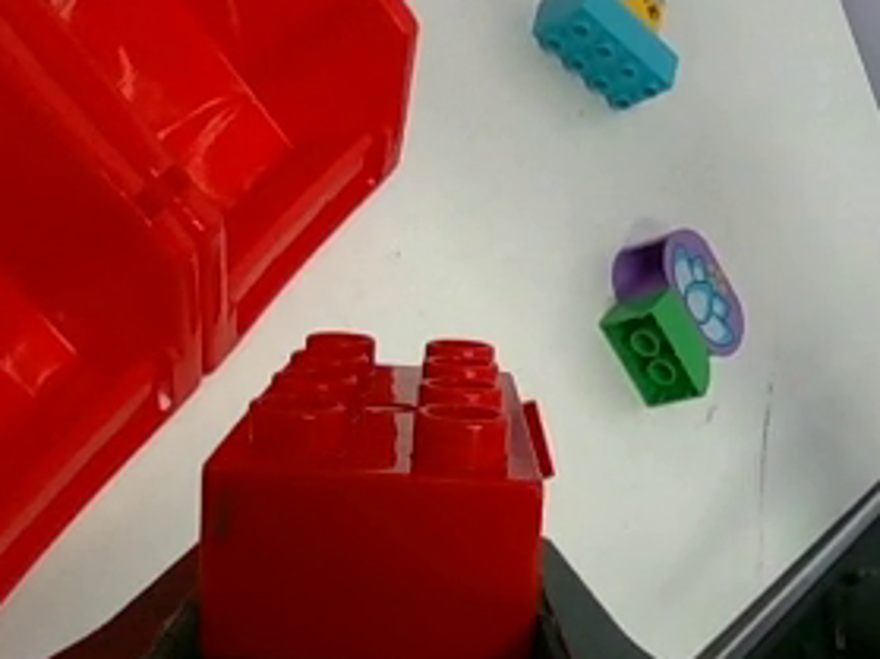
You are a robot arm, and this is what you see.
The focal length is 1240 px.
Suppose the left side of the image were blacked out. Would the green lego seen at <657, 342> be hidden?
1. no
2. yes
1. no

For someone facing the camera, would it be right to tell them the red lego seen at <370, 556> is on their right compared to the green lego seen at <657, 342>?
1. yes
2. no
1. yes

